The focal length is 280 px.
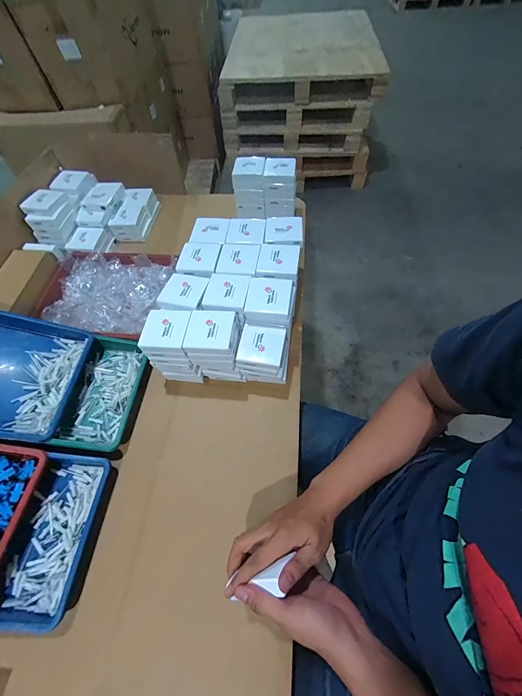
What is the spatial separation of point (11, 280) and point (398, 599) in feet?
3.127

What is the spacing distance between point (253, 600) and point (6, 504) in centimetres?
43.8

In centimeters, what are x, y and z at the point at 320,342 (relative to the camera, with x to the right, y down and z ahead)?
(32.3, -3.1, 154.1)

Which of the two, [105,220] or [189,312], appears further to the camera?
[105,220]

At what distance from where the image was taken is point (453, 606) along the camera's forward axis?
27.0cm

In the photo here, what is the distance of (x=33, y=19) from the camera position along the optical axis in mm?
993

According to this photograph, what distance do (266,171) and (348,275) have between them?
1.129 meters

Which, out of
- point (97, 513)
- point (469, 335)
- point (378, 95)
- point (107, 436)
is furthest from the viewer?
point (378, 95)

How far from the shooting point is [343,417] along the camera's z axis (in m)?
0.602

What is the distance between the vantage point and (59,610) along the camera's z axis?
430 mm

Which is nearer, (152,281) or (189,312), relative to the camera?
(189,312)

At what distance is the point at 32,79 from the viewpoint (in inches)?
45.99

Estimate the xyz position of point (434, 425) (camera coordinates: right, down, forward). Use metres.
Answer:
(0.264, 0.118, 0.433)

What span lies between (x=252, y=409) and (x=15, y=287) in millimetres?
630

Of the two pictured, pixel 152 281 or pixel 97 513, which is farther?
pixel 152 281

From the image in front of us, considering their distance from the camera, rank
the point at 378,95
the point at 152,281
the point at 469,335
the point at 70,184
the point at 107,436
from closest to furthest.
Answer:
the point at 469,335
the point at 107,436
the point at 152,281
the point at 70,184
the point at 378,95

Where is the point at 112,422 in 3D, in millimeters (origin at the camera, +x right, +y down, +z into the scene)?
(-306, 153, 585)

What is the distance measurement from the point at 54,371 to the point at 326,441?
0.574m

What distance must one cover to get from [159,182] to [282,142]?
135.5 cm

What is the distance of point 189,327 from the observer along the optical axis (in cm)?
53.1

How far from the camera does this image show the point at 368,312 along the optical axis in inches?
62.12

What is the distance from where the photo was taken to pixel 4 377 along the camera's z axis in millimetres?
561

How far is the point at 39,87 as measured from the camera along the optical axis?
1193 mm
